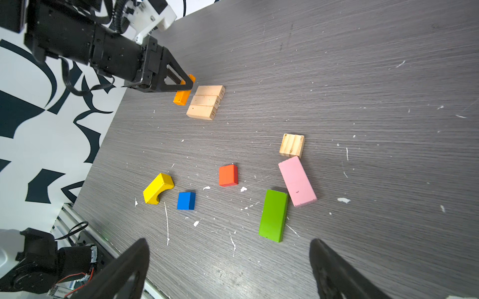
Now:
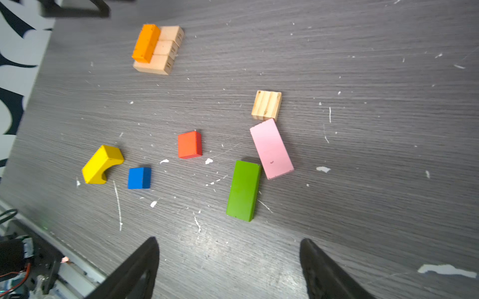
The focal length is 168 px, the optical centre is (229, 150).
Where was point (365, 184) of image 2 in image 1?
[383, 215]
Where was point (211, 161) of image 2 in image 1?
[245, 189]
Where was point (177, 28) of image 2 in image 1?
[220, 86]
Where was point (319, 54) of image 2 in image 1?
[335, 105]
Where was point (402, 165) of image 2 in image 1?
[417, 199]
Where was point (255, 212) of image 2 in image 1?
[283, 235]
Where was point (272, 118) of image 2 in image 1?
[297, 156]
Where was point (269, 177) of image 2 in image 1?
[295, 205]
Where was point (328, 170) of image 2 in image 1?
[348, 201]
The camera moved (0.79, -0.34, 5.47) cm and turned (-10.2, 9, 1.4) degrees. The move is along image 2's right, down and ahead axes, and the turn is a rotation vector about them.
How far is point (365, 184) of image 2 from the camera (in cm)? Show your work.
Match in image 1: (383, 215)
Lens distortion: small
Without the rotation = (383, 215) rotated by (10.2, -9, -1.4) degrees = (336, 174)
Disparity in x = 336 − 365 = -29 px
Pixels from centre = 336 − 229 = 107 px
Depth = (focal length × move right − pixels from centre × move ahead) ÷ disparity = (168 × 0.79 − 107 × 5.47) ÷ (-29) = (132.72 − 585.29) ÷ (-29) = -452.57 ÷ (-29) = 15.6 cm
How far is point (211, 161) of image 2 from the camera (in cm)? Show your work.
Match in image 1: (245, 189)
Lens distortion: small
Without the rotation = (245, 189) rotated by (10.2, -9, -1.4) degrees = (219, 158)
Disparity in x = 219 − 211 = 8 px, too small to triangulate
Estimated depth ≈ 22.3 cm
